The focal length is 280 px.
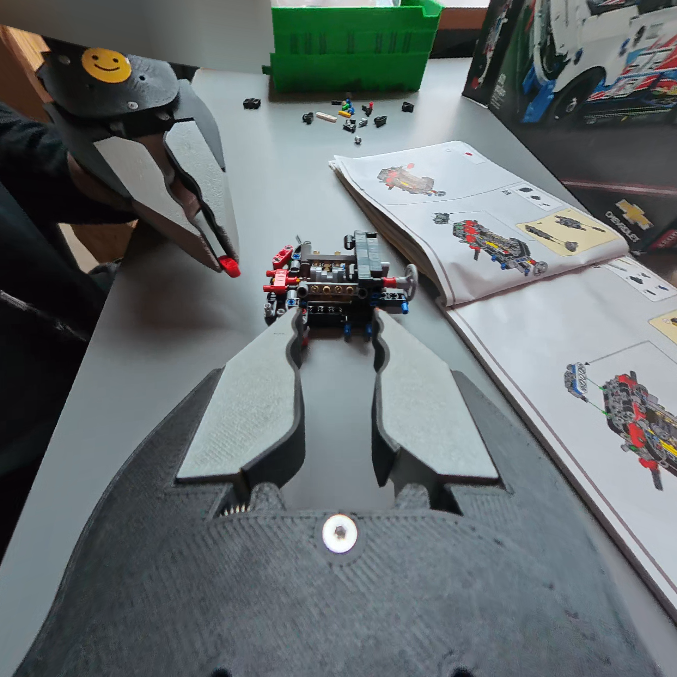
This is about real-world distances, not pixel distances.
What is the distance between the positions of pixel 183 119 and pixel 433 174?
0.889ft

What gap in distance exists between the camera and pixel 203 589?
0.142 feet

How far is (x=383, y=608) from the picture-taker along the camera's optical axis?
0.136 feet

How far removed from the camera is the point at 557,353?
0.199 metres

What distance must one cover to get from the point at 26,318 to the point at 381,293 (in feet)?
0.829

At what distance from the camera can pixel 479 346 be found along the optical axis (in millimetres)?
202

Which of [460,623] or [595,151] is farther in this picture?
[595,151]

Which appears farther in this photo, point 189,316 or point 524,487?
point 189,316

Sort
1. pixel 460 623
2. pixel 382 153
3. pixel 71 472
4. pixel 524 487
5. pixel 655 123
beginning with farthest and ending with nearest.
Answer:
pixel 382 153 > pixel 655 123 > pixel 71 472 > pixel 524 487 > pixel 460 623

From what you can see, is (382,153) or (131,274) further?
(382,153)

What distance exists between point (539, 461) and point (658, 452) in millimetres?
170

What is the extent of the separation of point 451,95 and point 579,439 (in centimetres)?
61.2

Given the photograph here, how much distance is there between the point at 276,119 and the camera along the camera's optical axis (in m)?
0.444

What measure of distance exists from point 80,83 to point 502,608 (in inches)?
11.68

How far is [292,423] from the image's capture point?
7.5cm

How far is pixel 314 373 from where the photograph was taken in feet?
0.635

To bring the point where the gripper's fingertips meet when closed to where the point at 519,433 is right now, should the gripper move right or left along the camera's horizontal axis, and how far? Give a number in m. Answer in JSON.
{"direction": "right", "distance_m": 0.047}

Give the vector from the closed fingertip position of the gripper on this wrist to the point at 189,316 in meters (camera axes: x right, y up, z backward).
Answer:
(-0.116, 0.003, -0.069)

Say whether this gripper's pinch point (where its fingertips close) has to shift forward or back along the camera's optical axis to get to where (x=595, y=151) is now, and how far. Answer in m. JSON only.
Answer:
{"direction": "forward", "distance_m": 0.146}

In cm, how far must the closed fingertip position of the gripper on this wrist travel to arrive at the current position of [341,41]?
55.8

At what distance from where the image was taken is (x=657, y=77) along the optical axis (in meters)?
0.244

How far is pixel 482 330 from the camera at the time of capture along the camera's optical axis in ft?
0.689

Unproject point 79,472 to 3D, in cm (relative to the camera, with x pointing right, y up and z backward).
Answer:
(-14.4, -7.5, -15.8)

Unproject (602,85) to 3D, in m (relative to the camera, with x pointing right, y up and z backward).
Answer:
(0.269, 0.258, -0.290)

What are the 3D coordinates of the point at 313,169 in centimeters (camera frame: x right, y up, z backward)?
(-3.1, 21.3, -35.7)

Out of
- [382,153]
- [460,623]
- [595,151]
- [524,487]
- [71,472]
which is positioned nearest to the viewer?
[460,623]

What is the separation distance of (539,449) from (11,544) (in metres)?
0.283
